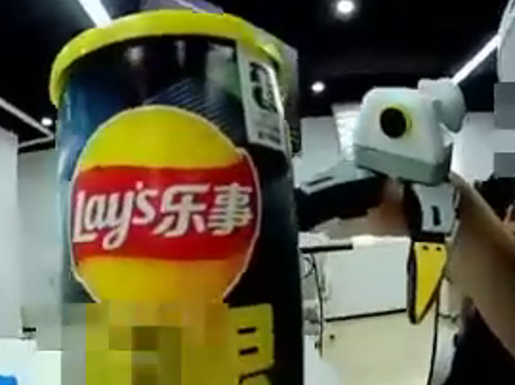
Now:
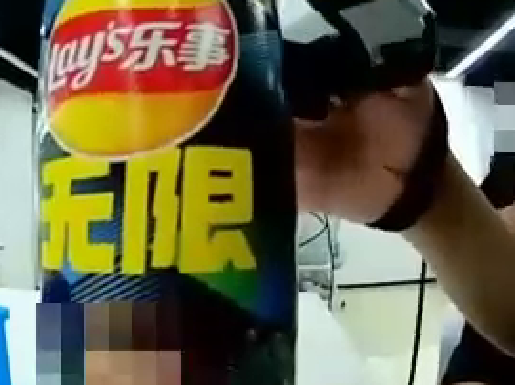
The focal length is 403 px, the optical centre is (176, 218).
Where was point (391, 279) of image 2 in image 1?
[379, 310]
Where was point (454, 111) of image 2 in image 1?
hidden
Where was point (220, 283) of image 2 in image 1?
out of view
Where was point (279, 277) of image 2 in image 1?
out of view
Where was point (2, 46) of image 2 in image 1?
out of view
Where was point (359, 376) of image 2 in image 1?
out of view
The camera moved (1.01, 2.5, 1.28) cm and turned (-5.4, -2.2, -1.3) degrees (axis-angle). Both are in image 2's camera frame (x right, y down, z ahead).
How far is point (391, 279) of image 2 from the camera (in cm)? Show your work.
Match in image 1: (379, 310)
Lens distortion: too large to triangulate
Estimated depth ≈ 435.2 cm
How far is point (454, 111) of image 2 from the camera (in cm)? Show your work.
Match in image 1: hidden, so can't triangulate
Estimated depth ≈ 412.3 cm
